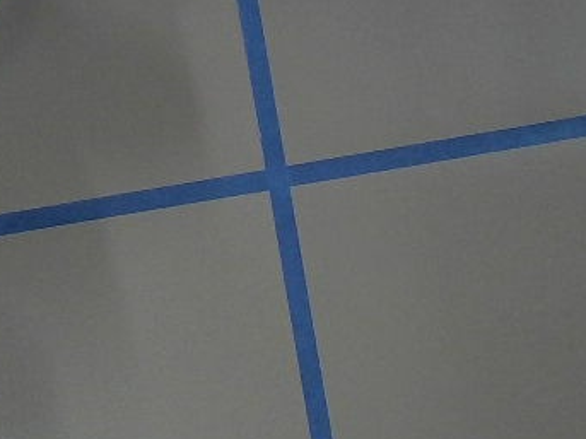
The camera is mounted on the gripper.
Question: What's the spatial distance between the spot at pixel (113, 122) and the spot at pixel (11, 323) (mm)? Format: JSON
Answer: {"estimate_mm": 105}

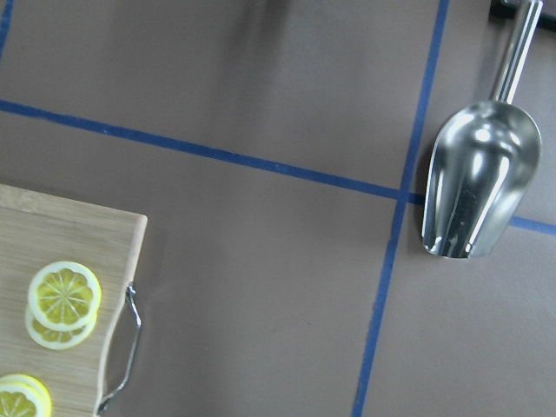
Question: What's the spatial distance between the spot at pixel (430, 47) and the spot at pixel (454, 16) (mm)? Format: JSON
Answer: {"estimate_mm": 41}

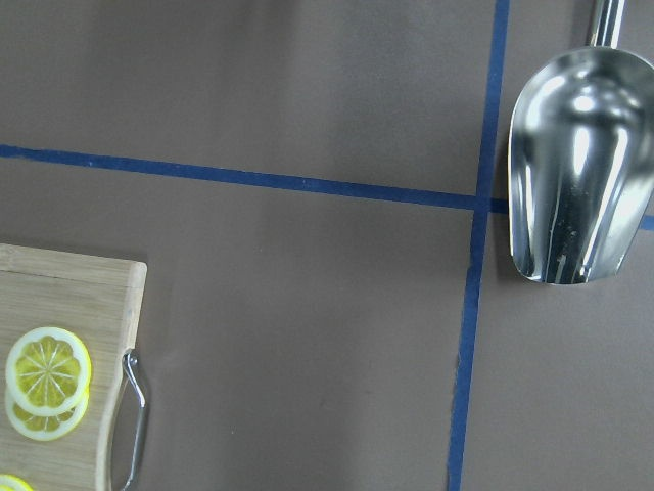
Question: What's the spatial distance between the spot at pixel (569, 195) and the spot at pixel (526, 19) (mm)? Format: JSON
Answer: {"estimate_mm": 137}

